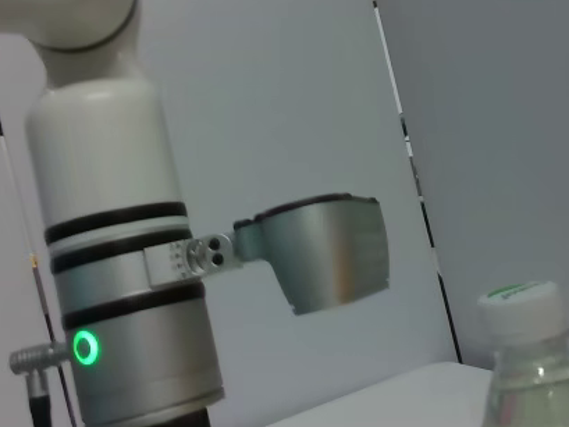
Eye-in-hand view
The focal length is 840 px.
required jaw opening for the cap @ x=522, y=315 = 3.0 cm
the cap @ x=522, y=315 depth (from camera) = 31.6 cm
